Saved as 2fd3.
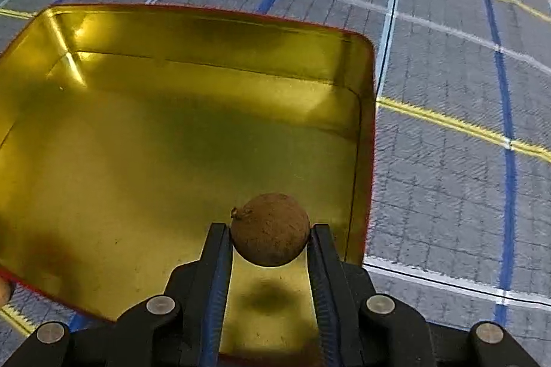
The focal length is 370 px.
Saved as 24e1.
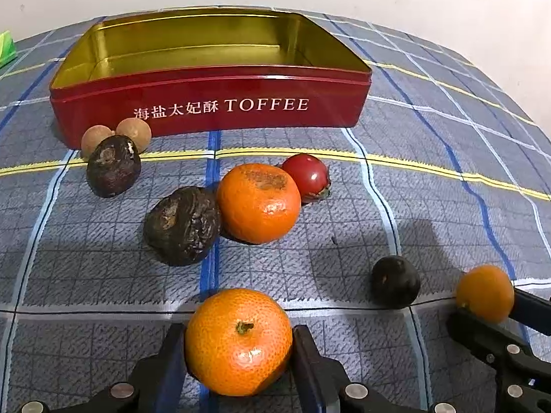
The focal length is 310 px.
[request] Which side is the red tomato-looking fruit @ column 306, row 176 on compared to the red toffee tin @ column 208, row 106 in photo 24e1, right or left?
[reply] Right
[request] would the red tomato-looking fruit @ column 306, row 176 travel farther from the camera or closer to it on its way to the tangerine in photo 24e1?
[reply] Closer
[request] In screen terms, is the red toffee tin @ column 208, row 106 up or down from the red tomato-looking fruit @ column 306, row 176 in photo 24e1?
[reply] Up
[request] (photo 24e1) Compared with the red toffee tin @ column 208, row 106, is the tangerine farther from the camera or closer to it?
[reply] Closer
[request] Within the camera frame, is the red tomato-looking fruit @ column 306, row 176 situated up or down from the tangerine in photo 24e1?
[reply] Up
